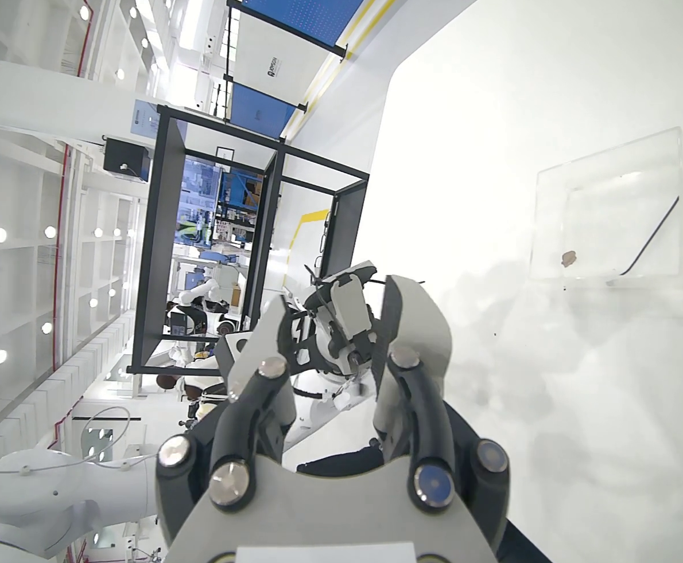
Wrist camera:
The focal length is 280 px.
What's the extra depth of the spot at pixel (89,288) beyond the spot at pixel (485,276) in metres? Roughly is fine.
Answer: 4.2m.
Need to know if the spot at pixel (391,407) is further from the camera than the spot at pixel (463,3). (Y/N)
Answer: N.
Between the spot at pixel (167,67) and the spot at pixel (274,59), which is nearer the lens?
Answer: The spot at pixel (274,59).
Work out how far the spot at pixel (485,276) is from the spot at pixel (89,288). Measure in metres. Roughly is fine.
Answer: 6.0m.
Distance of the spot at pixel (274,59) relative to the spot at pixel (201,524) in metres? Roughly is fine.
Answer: 4.2m.
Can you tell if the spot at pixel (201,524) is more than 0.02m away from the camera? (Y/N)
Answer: Y.
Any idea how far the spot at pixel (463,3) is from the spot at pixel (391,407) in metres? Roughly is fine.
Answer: 2.1m.
